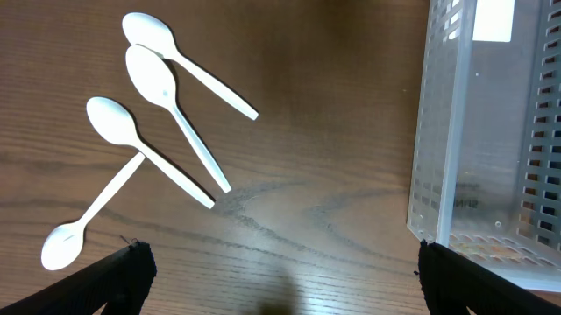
1. After mirroring the image top-to-bottom, on which side of the gripper, right or left, would the white handle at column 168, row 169 sit?
(a) left
(b) right
a
2. If this photo were printed across a two-page spread, which page would the white handle be on, right or left?
(a) right
(b) left
b
